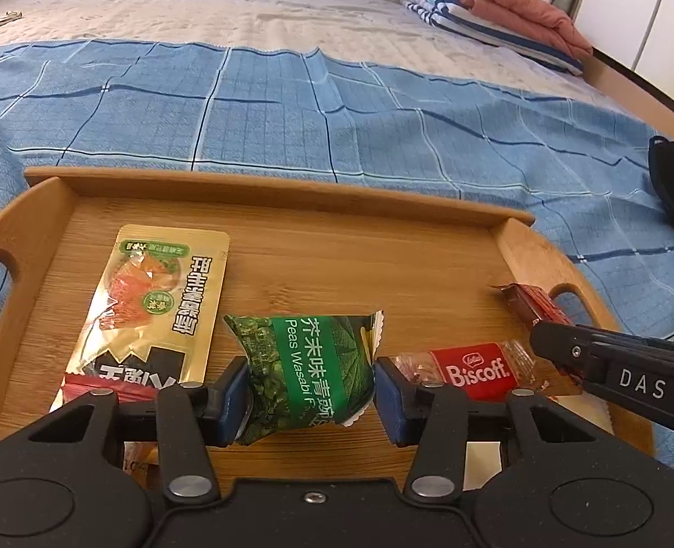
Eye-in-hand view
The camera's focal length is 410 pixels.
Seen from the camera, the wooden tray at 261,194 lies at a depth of 254 mm.
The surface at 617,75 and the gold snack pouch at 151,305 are 1410 mm apart.
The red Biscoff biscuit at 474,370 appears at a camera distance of 197 mm.
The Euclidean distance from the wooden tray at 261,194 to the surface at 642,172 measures 600 mm.
